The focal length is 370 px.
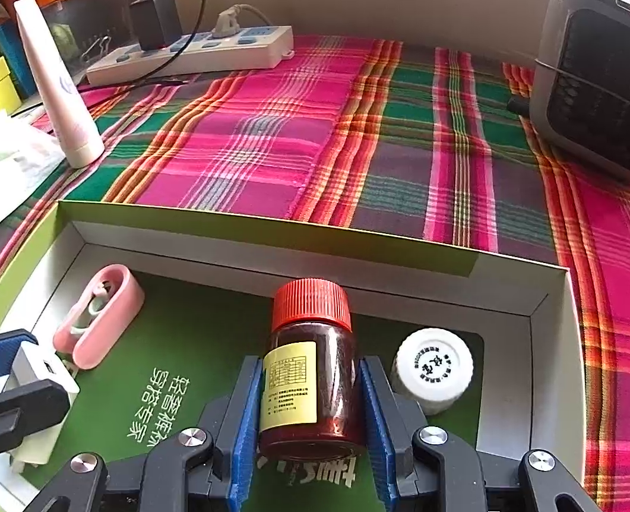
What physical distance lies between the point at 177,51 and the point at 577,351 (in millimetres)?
410

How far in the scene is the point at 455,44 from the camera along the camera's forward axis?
1.187 feet

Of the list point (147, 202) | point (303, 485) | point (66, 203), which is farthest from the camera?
point (147, 202)

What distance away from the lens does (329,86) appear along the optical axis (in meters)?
0.282

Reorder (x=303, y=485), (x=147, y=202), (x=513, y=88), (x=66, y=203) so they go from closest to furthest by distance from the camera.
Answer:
(x=303, y=485), (x=66, y=203), (x=147, y=202), (x=513, y=88)

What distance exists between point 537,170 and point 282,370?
21.0 cm

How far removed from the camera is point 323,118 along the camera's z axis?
0.812 feet

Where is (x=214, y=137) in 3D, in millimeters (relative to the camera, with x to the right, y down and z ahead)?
(-70, -83, 240)

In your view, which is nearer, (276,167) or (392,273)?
(392,273)

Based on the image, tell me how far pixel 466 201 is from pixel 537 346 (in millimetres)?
92

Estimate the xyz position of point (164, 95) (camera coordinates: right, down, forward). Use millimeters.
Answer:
(-142, -154, 303)

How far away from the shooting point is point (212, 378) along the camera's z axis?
5.19 inches

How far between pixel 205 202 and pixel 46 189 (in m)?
0.155

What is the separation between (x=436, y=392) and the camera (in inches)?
4.12

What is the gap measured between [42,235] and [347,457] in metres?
0.176

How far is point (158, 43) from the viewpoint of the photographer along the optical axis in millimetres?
335

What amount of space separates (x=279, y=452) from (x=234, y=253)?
0.085m

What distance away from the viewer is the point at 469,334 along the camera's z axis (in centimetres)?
13.5

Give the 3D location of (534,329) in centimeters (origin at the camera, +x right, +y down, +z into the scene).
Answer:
(9.1, 2.9, 13.0)

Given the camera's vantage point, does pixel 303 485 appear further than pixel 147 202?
No

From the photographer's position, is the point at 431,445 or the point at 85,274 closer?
the point at 431,445

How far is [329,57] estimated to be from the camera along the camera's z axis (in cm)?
32.8

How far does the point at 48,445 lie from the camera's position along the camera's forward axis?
0.335 feet
